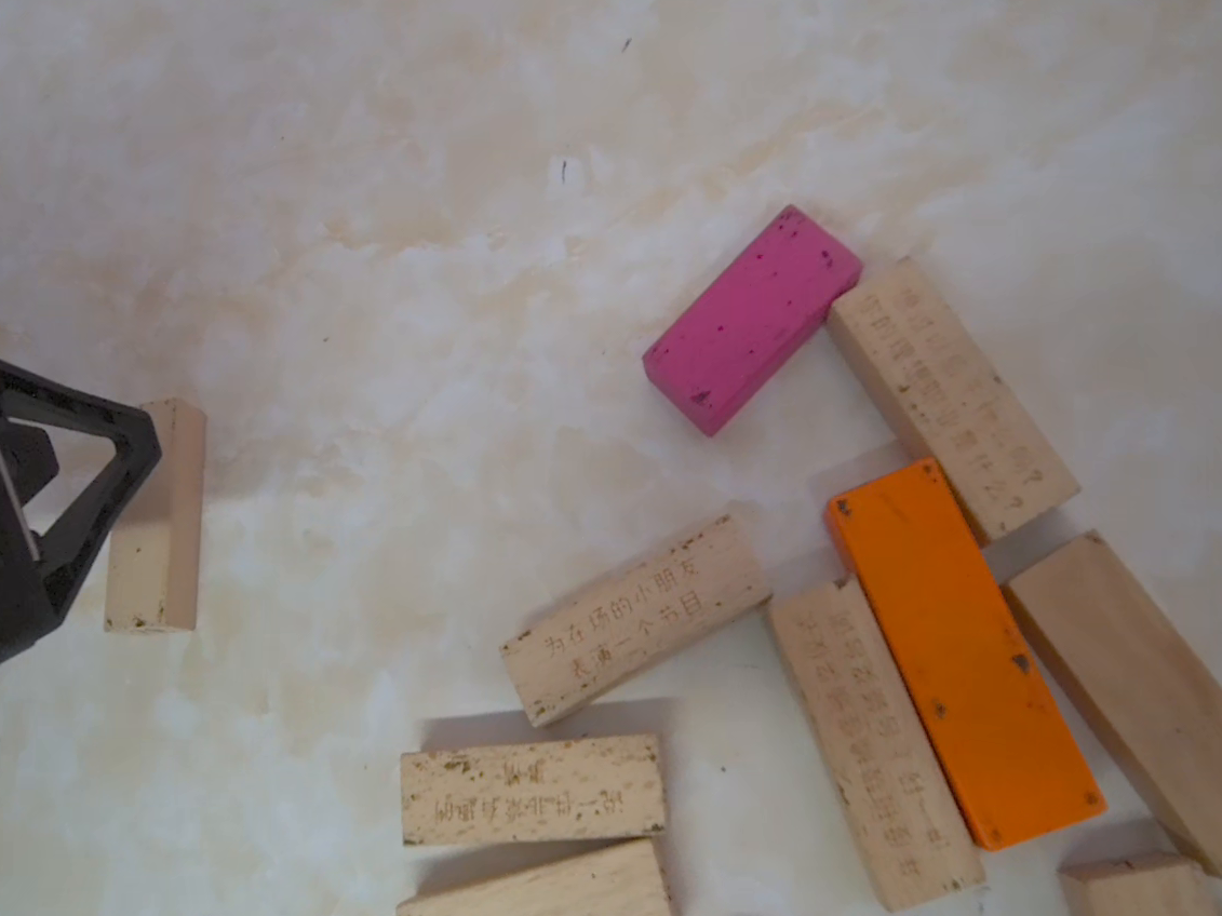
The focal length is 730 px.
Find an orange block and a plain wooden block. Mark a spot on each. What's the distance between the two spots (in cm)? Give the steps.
Orange block: pixel (1021, 779), depth ≈ 17.6 cm
Plain wooden block: pixel (654, 607), depth ≈ 20.3 cm
Offset across the image ≈ 9.3 cm
Depth offset = 20.3 - 17.6 = 2.7 cm
Distance = sqrt(offset across the image^2 + depth offset^2) = sqrt(9.3^2 + 2.7^2) = 9.7 cm
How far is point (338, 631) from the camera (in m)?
0.240
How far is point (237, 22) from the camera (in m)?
0.301
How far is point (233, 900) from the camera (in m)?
0.232
